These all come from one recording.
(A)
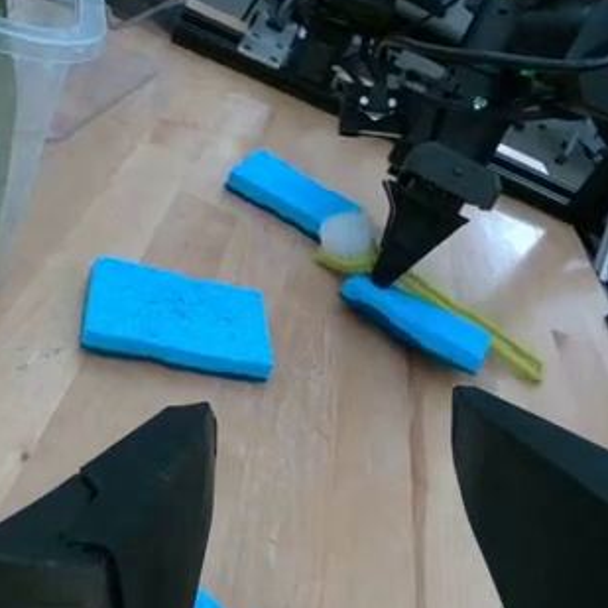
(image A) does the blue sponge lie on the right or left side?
Left

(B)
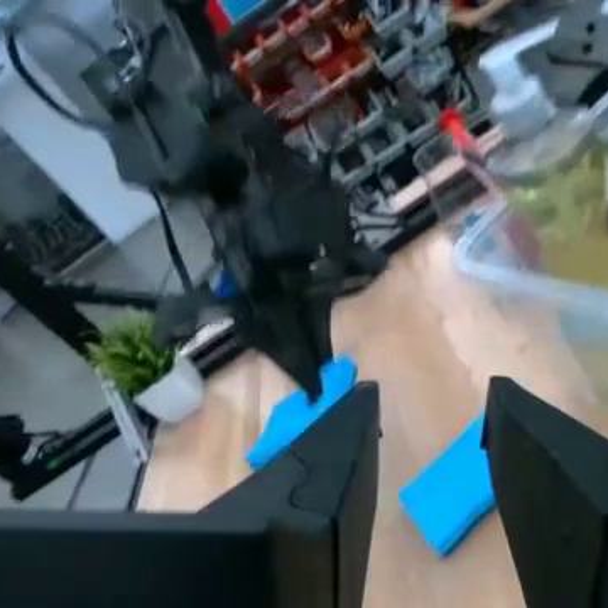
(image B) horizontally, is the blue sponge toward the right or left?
Right

